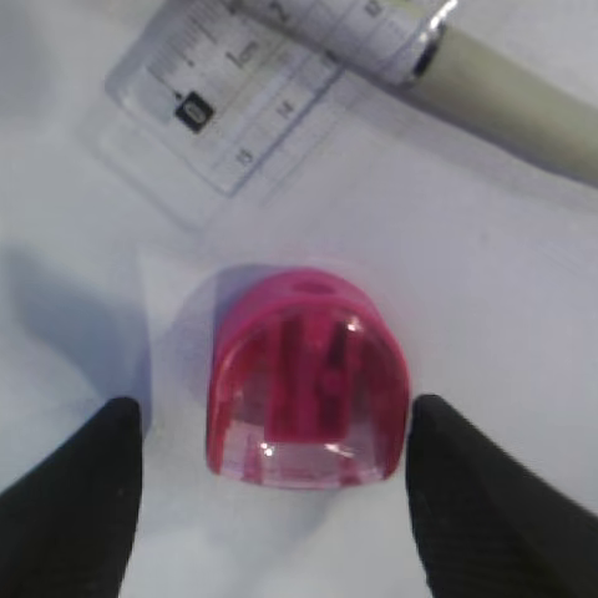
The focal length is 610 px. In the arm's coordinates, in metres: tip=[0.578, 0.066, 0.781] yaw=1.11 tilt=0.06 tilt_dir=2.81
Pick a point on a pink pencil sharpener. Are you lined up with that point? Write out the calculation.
Pink pencil sharpener: at (309, 393)
Spot straight below the gripper: (277, 439)
Gap right in the picture ≈ 0.006 m
Gap up in the picture ≈ 0.015 m
Picture right, in the arm's axes = (cos(yaw), sin(yaw)) = (cos(1.11), sin(1.11)) = (0.445, 0.896)
Picture up, in the arm's axes = (-sin(yaw), cos(yaw)) = (-0.896, 0.445)
Move = gap right × picture right + gap up × picture up = 0.006 × (0.445, 0.896) + 0.015 × (-0.896, 0.445) = (-0.011, 0.012) m
Target = tip + move = (0.578, 0.066) + (-0.011, 0.012) = (0.567, 0.078) m
Distance to move = √((-0.011)² + 0.012²) = 0.016 m
Lined up (within 0.02 m)? 0.016 < 0.02, so yes
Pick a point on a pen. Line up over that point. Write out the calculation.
Pen: at (440, 69)
Spot straight below the gripper: (277, 439)
Gap right in the picture ≈ 0.025 m
Gap up in the picture ≈ 0.069 m
Picture right, in the arm's axes = (cos(yaw), sin(yaw)) = (cos(1.11), sin(1.11)) = (0.445, 0.896)
Picture up, in the arm's axes = (-sin(yaw), cos(yaw)) = (-0.896, 0.445)
Move = gap right × picture right + gap up × picture up = 0.025 × (0.445, 0.896) + 0.069 × (-0.896, 0.445) = (-0.051, 0.053) m
Target = tip + move = (0.578, 0.066) + (-0.051, 0.053) = (0.527, 0.119) m
Distance to move = √((-0.051)² + 0.053²) = 0.074 m
Lined up before moving (within 0.02 m)? 0.074 ≥ 0.02, so no
